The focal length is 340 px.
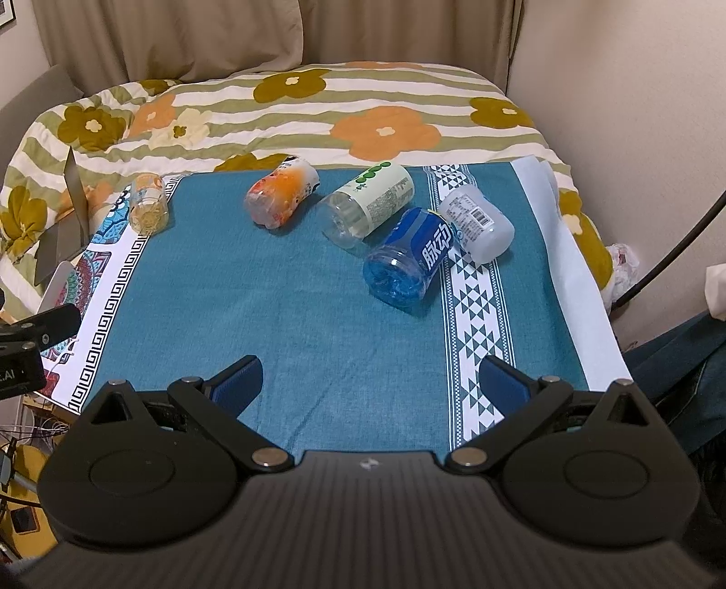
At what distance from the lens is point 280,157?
2.628ft

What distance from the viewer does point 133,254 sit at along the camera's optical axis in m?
0.395

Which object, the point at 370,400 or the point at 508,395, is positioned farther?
the point at 370,400

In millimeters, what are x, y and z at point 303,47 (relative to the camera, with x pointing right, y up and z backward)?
(-251, 924, -1066)

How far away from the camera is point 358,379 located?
309mm

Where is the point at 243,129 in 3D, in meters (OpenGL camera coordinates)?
(-0.377, 0.468, -0.899)

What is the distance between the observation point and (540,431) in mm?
67

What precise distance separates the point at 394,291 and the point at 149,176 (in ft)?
1.298

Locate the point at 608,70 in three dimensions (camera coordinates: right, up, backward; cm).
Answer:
(63.5, 56.7, -58.4)

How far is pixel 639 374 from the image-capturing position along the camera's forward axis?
1.055ft

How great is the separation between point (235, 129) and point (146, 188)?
0.624 m

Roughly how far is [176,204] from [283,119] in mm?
580

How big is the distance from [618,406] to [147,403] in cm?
13.0

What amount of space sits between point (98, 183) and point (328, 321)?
1035 mm

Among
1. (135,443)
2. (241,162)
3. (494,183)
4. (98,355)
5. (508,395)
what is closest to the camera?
(135,443)

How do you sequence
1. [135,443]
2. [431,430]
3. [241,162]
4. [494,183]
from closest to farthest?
[135,443] < [431,430] < [494,183] < [241,162]

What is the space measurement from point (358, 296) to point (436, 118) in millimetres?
746

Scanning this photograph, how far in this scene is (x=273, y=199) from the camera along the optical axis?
0.372m

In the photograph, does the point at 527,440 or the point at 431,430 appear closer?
the point at 527,440

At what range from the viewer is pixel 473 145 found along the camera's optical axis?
2.604ft

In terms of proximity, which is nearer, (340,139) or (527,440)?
(527,440)

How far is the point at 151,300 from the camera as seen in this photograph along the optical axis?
355 millimetres

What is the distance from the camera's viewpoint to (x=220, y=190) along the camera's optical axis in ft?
1.509
